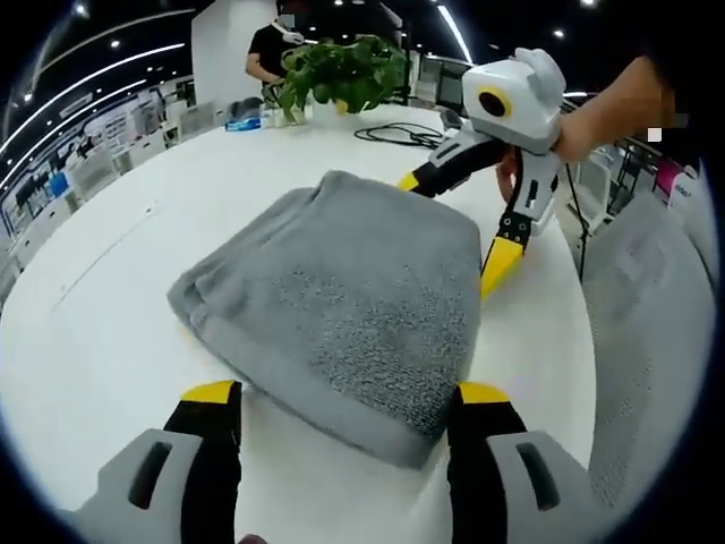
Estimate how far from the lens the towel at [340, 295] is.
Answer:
5.1 inches.
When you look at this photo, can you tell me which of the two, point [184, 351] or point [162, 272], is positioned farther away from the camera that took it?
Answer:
Point [162, 272].
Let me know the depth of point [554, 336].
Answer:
5.7 inches.
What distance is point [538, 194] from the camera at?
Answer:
5.2 inches.
